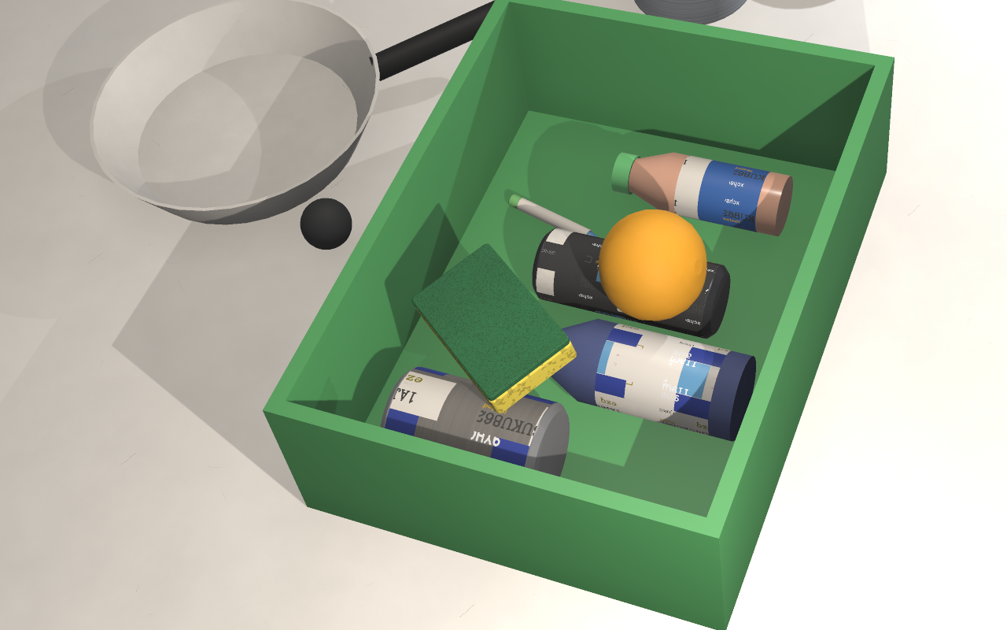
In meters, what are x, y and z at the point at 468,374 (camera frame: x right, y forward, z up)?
(-0.023, 1.043, -0.038)

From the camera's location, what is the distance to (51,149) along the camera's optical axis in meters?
1.367

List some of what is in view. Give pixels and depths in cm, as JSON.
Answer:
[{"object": "ball", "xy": [326, 224], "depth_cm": 122.5}, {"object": "pan", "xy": [248, 105], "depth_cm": 135.9}]

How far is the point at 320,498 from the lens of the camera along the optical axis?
1095mm

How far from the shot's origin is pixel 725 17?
4.425ft

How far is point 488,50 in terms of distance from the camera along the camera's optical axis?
1204mm

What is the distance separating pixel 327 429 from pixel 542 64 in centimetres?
39.4

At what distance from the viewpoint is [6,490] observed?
115.9 centimetres

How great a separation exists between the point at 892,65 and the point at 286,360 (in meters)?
0.483

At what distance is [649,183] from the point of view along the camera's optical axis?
1.199 m

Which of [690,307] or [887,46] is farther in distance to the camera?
[887,46]

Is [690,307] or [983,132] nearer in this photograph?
[690,307]

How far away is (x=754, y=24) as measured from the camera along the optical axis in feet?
4.393

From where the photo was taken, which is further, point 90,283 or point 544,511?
point 90,283

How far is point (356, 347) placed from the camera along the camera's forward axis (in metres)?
1.105

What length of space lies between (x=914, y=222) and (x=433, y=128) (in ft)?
1.182

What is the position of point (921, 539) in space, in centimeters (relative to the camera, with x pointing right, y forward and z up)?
(26.8, 103.6, -14.3)

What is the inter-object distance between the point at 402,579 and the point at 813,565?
26.8cm
